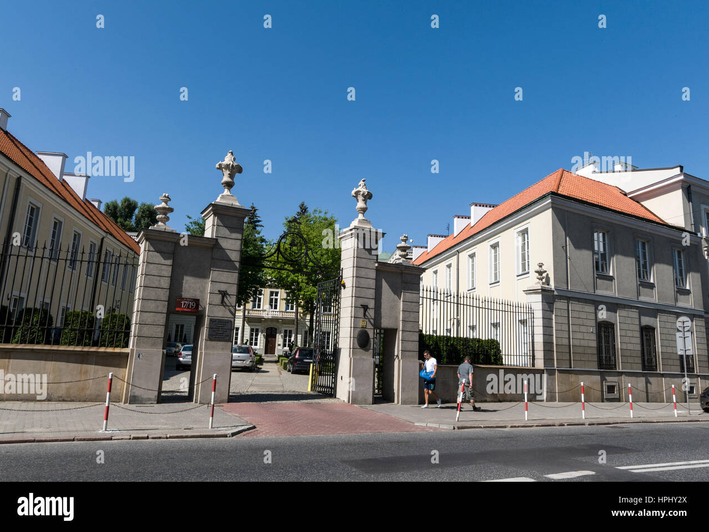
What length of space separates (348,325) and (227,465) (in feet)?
29.8

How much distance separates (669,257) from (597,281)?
20.3ft

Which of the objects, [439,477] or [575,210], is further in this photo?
[575,210]

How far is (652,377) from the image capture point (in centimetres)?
2279

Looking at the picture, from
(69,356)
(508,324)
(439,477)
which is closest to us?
(439,477)

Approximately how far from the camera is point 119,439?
330 inches

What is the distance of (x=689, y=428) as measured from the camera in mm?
13650

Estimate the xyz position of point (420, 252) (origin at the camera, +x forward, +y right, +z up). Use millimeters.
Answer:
(40659, 5855, 1226)

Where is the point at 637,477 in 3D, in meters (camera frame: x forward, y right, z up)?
(6.60, 4.05, -3.02)

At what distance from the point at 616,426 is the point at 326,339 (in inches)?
385

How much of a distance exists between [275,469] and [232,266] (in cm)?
864

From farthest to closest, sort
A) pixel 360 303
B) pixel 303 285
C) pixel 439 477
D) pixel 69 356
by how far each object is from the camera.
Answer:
pixel 303 285 → pixel 360 303 → pixel 69 356 → pixel 439 477

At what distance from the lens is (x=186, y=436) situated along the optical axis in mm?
8864

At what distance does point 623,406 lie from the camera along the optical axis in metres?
19.5

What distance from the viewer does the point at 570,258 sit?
21276mm

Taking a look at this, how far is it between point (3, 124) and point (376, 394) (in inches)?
914

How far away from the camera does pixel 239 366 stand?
28.5 metres

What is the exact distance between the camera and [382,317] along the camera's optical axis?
16.0 m

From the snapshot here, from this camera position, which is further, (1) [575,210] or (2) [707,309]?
(2) [707,309]

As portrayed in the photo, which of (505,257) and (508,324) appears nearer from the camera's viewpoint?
(508,324)

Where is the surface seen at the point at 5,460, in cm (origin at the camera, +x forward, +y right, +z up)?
(646, -492, -275)

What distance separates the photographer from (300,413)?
12476 mm
